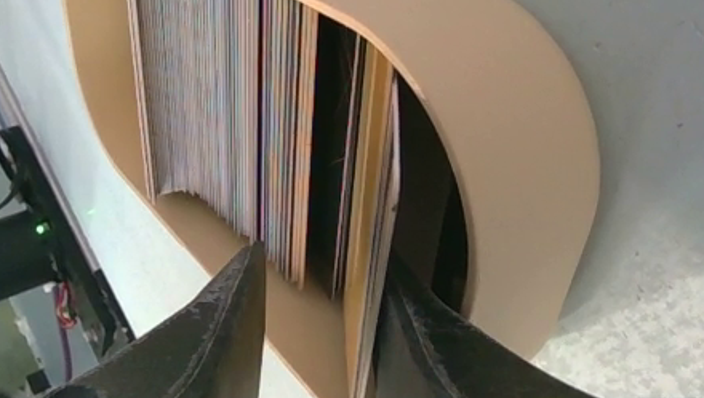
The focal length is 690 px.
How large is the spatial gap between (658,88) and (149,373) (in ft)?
0.324

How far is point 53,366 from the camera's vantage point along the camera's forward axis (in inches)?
33.99

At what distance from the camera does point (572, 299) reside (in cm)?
15.7

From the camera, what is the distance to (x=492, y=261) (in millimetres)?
113

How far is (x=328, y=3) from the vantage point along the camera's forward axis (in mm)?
120

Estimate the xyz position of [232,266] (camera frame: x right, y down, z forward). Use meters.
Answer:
(-0.022, 0.012, 0.125)

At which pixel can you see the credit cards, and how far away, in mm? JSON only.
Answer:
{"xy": [200, 50], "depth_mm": 187}

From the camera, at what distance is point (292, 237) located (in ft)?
0.612

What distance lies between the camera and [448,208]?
152mm

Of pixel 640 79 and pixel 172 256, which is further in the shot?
pixel 172 256

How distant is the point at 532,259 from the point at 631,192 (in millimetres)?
29

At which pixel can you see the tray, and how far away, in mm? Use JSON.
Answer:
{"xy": [514, 74], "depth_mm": 120}

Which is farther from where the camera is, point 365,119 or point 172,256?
point 172,256

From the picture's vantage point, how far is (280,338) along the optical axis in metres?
0.186

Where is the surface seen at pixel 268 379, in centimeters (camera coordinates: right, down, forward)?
(-3.9, 8.2, 31.5)

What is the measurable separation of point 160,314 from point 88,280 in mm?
128

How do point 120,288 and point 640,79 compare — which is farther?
point 120,288

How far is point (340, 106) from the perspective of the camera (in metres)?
0.156

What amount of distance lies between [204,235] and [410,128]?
0.101m
